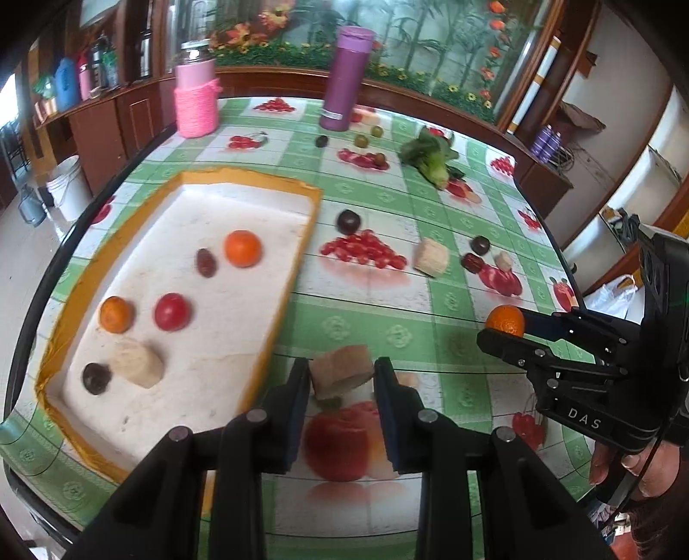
Input: what depth is the beige chunk at [342, 376] at
Output: about 10.6cm
Input: Which one is more in the foreground, the point at [212, 210] or the point at [495, 346]?
Output: the point at [495, 346]
Input: From this vantage point, how far off is the point at [323, 402]?
Output: about 18.9cm
Input: I'm trying to figure out if the point at [240, 150] or the point at [519, 317] is closer to the camera. Which?
Output: the point at [519, 317]
Input: Give me the difference in range between the point at [457, 203] and the point at [180, 249], the first being farther.
Output: about 15.8cm
